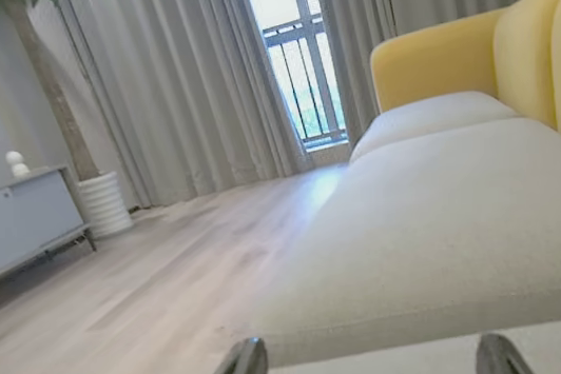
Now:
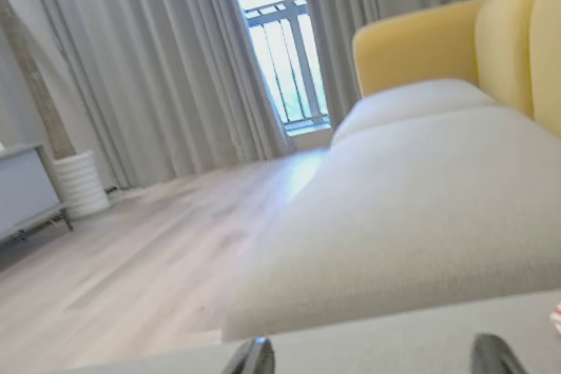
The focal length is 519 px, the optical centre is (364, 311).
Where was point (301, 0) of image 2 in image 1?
[318, 18]
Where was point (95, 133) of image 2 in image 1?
[118, 154]
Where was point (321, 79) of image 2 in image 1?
[339, 95]
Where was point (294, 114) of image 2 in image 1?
[312, 130]
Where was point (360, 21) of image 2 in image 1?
[377, 38]
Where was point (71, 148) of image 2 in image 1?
[94, 169]
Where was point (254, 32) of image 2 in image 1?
[272, 51]
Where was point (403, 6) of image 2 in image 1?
[420, 22]
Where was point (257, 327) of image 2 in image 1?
[277, 354]
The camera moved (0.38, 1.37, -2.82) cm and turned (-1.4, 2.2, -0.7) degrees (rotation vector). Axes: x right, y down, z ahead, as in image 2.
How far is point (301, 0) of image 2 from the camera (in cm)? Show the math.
Same point in image 1: (318, 18)
Lens distortion: small
Without the rotation = (318, 18) rotated by (1.4, -2.2, 0.7) degrees = (301, -1)
Shift in y = -1 − 0 = -1 px, too small to triangulate
Depth by eye ≈ 340.8 cm
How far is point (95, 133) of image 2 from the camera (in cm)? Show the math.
Same point in image 1: (118, 154)
Lens distortion: small
Without the rotation = (118, 154) rotated by (1.4, -2.2, 0.7) degrees = (93, 134)
Shift in x = 93 − 95 = -2 px, too small to triangulate
Depth by eye ≈ 367.1 cm
